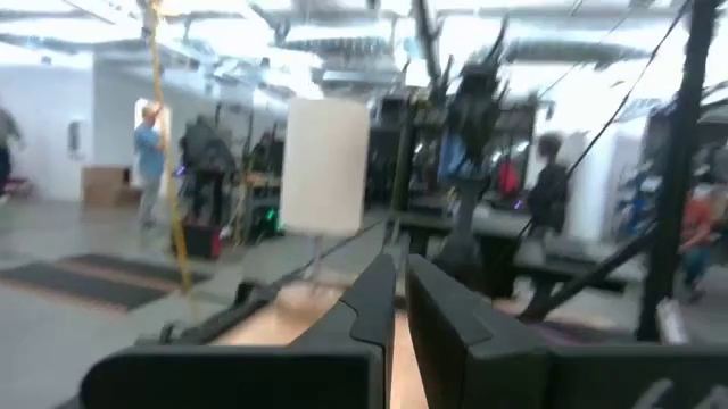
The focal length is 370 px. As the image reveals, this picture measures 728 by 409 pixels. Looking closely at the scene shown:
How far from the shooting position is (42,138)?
561.3 cm

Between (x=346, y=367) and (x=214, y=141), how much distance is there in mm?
5051

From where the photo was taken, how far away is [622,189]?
14.106 ft

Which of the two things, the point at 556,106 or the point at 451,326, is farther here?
the point at 556,106

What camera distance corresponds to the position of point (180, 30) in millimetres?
5166

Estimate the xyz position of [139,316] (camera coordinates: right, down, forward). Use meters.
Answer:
(-1.560, 0.745, 2.503)

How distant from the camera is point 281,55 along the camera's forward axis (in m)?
5.39

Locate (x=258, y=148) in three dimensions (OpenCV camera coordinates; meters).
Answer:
(-1.580, -0.873, 5.377)

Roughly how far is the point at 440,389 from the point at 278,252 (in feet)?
15.46

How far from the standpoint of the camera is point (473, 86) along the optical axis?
56.6 cm

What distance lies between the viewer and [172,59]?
17.594 ft

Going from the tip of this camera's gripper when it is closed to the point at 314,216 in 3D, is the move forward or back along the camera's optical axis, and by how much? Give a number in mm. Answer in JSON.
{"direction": "forward", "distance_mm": 548}

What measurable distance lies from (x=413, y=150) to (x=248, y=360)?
4.274 feet

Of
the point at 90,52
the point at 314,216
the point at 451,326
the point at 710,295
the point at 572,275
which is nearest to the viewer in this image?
the point at 451,326

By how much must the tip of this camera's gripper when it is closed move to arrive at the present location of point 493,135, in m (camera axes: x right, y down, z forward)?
(0.190, -0.134, 0.475)

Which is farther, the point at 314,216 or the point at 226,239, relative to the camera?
the point at 226,239

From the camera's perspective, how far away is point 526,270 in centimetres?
109.6

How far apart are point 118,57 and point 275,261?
4.42 m

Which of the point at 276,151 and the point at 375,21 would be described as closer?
the point at 375,21

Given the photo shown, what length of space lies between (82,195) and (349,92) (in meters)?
4.51

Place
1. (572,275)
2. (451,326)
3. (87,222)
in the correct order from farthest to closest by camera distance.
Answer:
1. (87,222)
2. (572,275)
3. (451,326)

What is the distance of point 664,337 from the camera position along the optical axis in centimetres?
64.0

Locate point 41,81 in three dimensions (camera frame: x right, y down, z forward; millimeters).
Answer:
(-4925, -1920, 5518)

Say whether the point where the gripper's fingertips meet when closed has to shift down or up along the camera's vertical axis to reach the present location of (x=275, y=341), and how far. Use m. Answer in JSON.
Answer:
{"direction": "down", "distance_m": 0.198}

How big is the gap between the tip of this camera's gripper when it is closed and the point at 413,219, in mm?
1188

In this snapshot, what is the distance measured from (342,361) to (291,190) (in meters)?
0.65

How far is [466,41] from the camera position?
4100 millimetres
